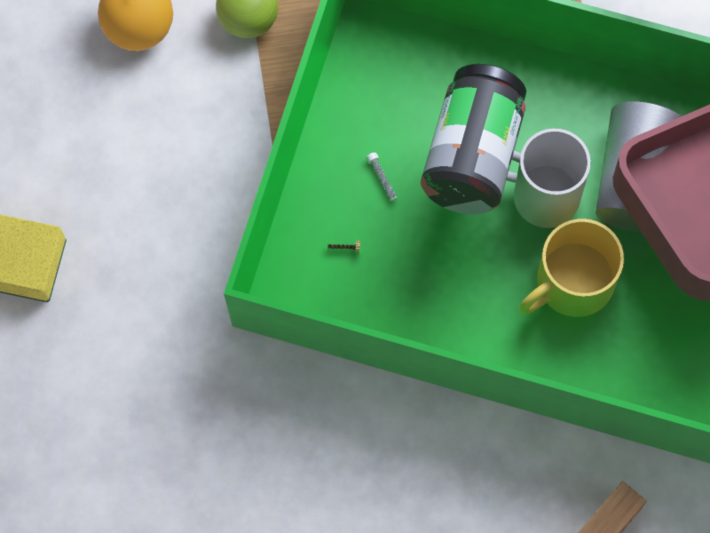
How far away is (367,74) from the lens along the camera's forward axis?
216.6 centimetres

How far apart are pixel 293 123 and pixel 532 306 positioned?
31.0 centimetres

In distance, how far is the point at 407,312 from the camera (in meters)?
2.09

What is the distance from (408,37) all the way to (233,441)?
481mm

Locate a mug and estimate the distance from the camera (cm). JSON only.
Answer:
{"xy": [577, 269], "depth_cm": 209.3}

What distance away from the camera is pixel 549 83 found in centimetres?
216.0

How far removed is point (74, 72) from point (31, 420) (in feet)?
1.27

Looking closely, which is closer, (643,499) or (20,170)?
(643,499)

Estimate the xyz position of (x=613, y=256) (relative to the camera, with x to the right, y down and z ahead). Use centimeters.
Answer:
(26.6, -1.0, 206.1)

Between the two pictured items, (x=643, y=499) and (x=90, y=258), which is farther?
(x=90, y=258)

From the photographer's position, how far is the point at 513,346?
2074mm

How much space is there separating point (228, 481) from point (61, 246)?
0.30 m

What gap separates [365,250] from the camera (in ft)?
6.91

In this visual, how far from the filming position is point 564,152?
2078 millimetres

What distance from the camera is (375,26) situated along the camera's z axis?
7.161 ft

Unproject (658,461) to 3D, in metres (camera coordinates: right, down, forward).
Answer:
(0.308, 0.198, 2.041)

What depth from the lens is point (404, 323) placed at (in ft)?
6.83
